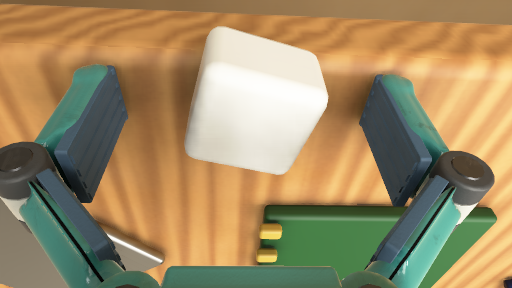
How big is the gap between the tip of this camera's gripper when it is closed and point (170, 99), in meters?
0.03

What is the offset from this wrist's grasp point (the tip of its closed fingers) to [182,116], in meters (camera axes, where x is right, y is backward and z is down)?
(-0.027, -0.008, 0.008)

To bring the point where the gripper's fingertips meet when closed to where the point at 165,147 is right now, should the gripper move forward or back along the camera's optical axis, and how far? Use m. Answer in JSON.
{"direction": "forward", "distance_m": 0.021}

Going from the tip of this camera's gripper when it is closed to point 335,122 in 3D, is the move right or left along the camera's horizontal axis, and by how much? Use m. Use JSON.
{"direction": "right", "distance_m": 0.038}

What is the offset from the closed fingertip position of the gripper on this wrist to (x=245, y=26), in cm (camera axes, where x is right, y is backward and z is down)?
(-0.1, -0.4, -2.8)

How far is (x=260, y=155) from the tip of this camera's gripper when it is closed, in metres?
0.03

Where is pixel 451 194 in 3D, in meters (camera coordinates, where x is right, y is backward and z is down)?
(0.051, -0.090, 0.013)

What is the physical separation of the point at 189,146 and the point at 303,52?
0.05 m

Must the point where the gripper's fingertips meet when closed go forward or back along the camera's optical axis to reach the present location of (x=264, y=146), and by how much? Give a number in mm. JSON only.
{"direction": "back", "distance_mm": 21}

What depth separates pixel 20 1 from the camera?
85.4cm

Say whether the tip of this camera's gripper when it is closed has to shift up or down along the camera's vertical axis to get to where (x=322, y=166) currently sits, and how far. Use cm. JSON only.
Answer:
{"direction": "down", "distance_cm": 3.0}

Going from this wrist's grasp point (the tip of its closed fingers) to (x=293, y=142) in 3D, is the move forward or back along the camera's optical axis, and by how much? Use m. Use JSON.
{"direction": "back", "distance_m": 0.022}

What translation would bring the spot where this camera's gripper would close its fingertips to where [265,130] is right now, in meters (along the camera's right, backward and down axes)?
(0.007, 0.026, 0.015)

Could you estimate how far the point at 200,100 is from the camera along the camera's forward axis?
0.10m

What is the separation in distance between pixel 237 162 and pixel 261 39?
42 mm

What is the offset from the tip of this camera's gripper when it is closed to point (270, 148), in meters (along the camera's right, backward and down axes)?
(0.009, 0.020, 0.021)

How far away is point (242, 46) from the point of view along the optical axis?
10.6 cm

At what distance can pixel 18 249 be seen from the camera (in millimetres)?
201

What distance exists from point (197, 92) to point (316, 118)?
0.04 meters

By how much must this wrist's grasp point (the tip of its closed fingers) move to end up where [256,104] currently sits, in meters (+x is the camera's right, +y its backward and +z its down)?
(0.004, 0.033, 0.007)
